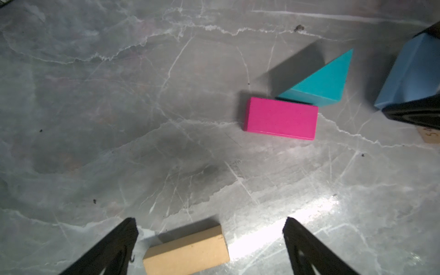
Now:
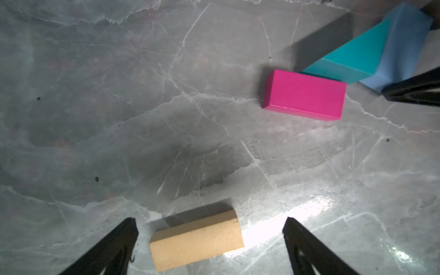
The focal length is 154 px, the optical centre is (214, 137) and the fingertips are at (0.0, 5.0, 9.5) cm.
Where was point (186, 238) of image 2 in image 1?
[176, 254]
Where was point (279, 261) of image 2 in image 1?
[264, 272]
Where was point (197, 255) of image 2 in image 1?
[187, 270]
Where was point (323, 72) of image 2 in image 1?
[296, 97]
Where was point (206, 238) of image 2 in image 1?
[194, 254]
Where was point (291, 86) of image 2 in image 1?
[267, 112]
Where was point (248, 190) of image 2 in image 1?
[233, 206]
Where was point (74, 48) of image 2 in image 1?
[71, 84]
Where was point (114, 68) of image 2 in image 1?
[107, 100]
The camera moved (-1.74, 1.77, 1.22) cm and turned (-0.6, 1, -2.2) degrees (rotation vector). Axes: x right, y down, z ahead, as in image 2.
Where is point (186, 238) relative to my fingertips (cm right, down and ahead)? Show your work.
Match in image 1: (176, 254)
Lens distortion: small
Without the rotation = (176, 254) rotated by (0.6, -1, 2.2) degrees = (169, 250)
Parallax in x = 169 − 186 = -17 px
Pixels from centre = 169 − 214 = -45 px
Depth = (focal length × move right − pixels from centre × move ahead) ÷ parallax = (154 × (-1.74) − (-45) × 1.22) ÷ (-17) = (-267.96 − (-54.9)) ÷ (-17) = -213.06 ÷ (-17) = 12.5 cm
Right of the camera ≈ -2.3 cm
Down from the camera ≈ 7.6 cm
From the fingertips = (right, down, depth) − fingertips = (-2.3, 7.6, 12.5) − (0.0, 5.0, 9.5) = (-2.3, 2.6, 3.0) cm
Would closing now pinch that exact spot? no
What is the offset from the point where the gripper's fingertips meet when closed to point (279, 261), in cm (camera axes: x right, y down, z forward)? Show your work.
Match in image 1: (264, 272)
Lens distortion: small
Without the rotation = (264, 272) rotated by (0.6, -1, 2.2) degrees = (256, 270)
Parallax in x = 256 − 279 = -23 px
Pixels from centre = 256 − 214 = 42 px
Depth = (focal length × move right − pixels from centre × move ahead) ÷ parallax = (154 × (-1.74) − 42 × 1.22) ÷ (-23) = (-267.96 − 51.24) ÷ (-23) = -319.2 ÷ (-23) = 13.9 cm
Right of the camera ≈ 5.9 cm
Down from the camera ≈ 10.5 cm
From the fingertips = (right, down, depth) − fingertips = (5.9, 10.5, 13.9) − (0.0, 5.0, 9.5) = (5.9, 5.5, 4.4) cm
Would closing now pinch that exact spot? no
